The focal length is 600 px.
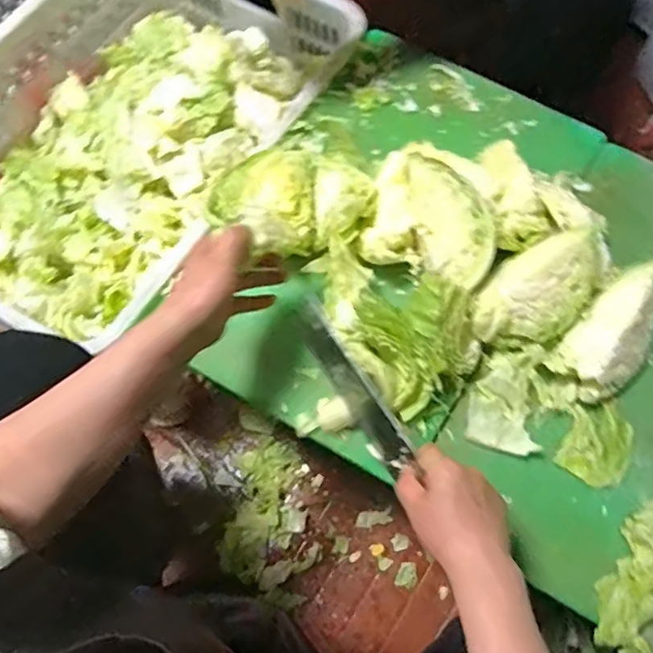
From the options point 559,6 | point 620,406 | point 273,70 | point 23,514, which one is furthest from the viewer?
point 559,6

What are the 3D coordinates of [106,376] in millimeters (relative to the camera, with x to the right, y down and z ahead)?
(-169, 40, 478)

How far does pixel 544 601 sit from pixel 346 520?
307 millimetres

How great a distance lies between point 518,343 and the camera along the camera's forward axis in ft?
2.125

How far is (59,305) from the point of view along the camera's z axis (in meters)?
0.834

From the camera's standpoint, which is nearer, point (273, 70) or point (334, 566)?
point (334, 566)

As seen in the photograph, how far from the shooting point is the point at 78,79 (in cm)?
99.3

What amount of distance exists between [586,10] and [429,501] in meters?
1.190

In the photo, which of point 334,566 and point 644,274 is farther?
point 334,566

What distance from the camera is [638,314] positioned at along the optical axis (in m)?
0.604

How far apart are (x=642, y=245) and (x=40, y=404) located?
26.50 inches

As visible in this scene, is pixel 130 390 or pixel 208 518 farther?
pixel 208 518

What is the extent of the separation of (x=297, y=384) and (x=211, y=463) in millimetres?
350

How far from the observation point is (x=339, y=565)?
87.1 centimetres

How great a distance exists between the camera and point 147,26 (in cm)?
105.0

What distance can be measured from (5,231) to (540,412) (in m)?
0.745

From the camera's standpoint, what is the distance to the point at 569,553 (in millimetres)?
589

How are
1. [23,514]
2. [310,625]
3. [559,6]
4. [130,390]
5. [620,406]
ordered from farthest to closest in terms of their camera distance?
[559,6] > [310,625] > [620,406] > [130,390] > [23,514]

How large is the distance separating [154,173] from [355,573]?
0.641 m

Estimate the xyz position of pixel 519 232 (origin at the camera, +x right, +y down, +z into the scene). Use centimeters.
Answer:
(21.9, -10.4, 67.0)

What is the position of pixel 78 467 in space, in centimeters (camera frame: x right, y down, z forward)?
(-17.8, 10.3, 44.3)

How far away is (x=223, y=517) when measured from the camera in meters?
0.908

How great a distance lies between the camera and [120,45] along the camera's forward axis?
1.009m
